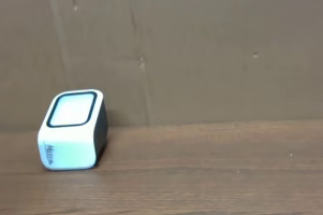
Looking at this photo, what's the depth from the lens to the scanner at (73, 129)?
It's 52 cm away.
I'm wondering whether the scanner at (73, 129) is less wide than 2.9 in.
nope
